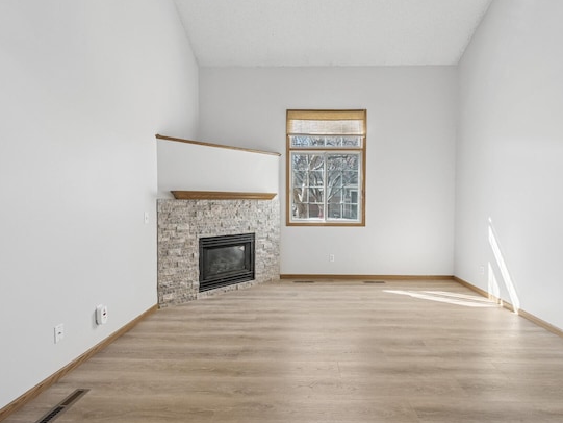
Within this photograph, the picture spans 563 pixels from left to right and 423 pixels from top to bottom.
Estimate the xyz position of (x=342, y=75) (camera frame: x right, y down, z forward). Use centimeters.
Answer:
(99, -218, 575)

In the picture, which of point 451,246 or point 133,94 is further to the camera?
point 451,246

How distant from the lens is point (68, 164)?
8.67ft

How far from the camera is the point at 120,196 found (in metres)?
3.42

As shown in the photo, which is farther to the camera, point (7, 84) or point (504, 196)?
point (504, 196)

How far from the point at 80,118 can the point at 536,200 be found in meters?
4.27

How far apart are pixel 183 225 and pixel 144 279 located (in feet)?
2.79

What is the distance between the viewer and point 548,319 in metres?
3.42

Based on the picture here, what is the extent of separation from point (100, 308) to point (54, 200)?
1051 mm

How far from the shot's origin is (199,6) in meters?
4.93

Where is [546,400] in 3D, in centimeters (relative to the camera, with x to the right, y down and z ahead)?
(164, 117, 217)

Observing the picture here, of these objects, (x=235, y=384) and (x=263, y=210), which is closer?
(x=235, y=384)

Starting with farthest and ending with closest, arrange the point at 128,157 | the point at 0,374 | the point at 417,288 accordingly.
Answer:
the point at 417,288 > the point at 128,157 > the point at 0,374

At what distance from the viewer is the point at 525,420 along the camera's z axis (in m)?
1.97

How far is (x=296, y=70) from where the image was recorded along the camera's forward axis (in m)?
5.81

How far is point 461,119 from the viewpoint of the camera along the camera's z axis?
5453 millimetres

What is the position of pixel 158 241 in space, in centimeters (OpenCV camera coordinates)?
(-142, 34, 430)

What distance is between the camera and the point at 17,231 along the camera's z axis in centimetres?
218

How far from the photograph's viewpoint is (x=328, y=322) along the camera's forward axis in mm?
3729

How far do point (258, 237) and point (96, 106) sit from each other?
307 centimetres

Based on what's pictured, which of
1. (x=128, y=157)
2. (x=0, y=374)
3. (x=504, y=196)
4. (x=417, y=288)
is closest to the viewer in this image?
(x=0, y=374)

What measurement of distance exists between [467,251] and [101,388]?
4.86 m

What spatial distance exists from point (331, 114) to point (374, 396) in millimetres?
4433
